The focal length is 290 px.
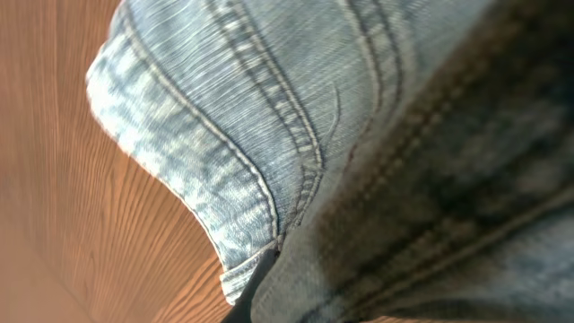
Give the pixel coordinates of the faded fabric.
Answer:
[268,117]

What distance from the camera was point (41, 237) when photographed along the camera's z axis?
1.572ft

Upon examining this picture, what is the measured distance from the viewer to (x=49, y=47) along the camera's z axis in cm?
24.1

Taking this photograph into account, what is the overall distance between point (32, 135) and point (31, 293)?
39.0 centimetres

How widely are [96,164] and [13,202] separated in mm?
351

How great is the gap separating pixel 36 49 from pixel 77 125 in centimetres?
7.1

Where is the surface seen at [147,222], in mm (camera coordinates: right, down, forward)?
(-131, 56, 269)

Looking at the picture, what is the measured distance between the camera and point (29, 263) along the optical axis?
0.546 metres

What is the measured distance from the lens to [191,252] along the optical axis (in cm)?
24.9

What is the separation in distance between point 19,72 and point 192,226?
245 mm

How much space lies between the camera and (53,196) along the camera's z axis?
14.82 inches

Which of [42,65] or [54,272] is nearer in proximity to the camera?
[42,65]

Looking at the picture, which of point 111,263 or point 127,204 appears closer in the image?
point 127,204

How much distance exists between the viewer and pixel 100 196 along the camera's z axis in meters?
0.302

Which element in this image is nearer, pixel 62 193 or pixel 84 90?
pixel 84 90

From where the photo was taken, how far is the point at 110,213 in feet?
0.995

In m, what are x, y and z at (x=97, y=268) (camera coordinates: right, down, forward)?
(-0.262, 0.146, 0.396)

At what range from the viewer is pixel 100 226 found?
0.333 m
